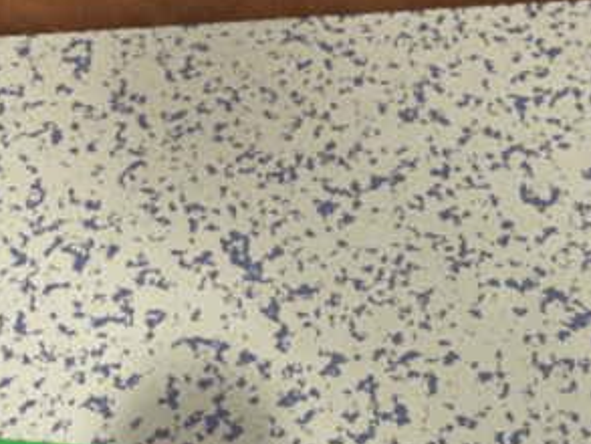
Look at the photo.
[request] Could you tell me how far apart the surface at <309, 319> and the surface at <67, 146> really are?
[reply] Roughly 178 mm
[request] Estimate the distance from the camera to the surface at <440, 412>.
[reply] Roughly 344 mm
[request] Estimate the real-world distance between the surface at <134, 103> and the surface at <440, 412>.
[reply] Roughly 252 mm
